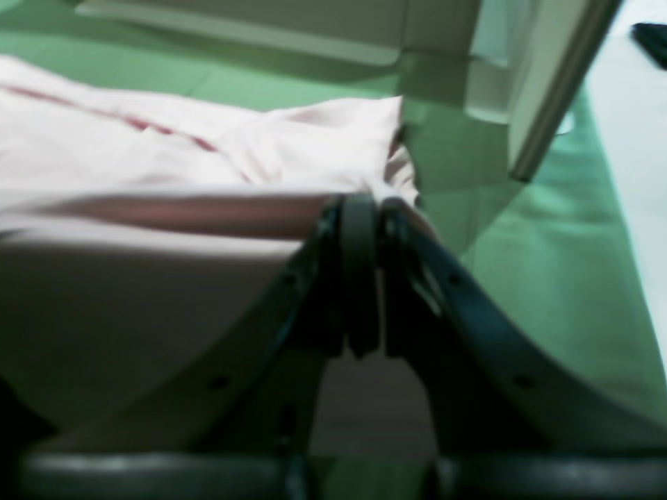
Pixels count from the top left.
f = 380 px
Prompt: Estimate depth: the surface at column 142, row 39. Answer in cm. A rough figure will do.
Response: around 62cm

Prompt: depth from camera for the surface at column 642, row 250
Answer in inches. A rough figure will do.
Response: around 14in

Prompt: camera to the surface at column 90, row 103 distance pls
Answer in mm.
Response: around 493mm

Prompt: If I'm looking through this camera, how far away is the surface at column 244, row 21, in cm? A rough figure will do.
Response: around 67cm

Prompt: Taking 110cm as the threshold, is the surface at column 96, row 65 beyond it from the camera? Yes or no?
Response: no

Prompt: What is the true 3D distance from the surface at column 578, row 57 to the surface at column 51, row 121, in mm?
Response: around 564mm

